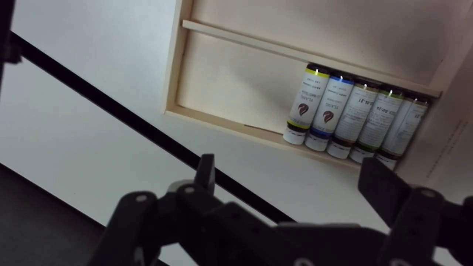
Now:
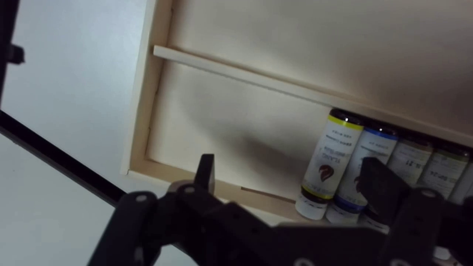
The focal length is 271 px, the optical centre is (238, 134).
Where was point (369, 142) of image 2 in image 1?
[333, 86]
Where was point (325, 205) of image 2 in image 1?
[303, 133]
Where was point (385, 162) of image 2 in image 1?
[345, 101]
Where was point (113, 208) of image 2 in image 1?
[152, 142]
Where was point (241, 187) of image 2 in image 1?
[244, 125]
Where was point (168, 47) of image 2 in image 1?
[192, 20]
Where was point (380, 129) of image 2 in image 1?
[341, 76]
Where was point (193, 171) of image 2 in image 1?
[210, 113]
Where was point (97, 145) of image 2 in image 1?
[140, 95]
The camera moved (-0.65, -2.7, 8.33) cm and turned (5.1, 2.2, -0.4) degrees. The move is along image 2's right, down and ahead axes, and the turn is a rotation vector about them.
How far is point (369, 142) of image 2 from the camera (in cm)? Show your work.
In image 1: (333, 86)
Lens distortion: small
Corrected for the turn = (333, 86) rotated by (-5.1, -2.2, 0.4) degrees = (321, 112)
Disparity in x = 321 - 369 = -48 px
Pixels from centre = 321 - 238 = 83 px
Depth = (focal length × move right - pixels from centre × move ahead) / disparity = (271 × (-0.65) - 83 × 8.33) / (-48) = (-176.15 - 691.39) / (-48) = -867.54 / (-48) = 18.1 cm
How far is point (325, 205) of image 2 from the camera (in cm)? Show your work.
In image 1: (303, 133)
Lens distortion: small
Corrected for the turn = (303, 133) rotated by (-5.1, -2.2, 0.4) degrees = (292, 158)
Disparity in y = 158 - 205 = -47 px
Pixels from centre = 158 - 134 = 24 px
Depth = (focal length × move down - pixels from centre × move ahead) / disparity = (271 × (-2.7) - 24 × 8.33) / (-47) = (-731.7 - 199.92) / (-47) = -931.62 / (-47) = 19.8 cm
